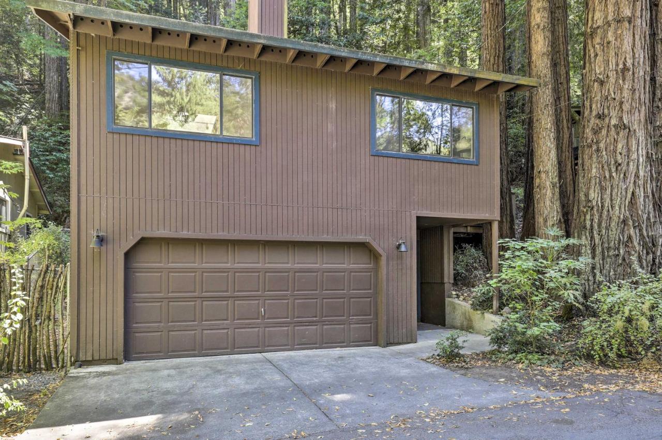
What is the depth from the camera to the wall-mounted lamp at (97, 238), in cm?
652.7
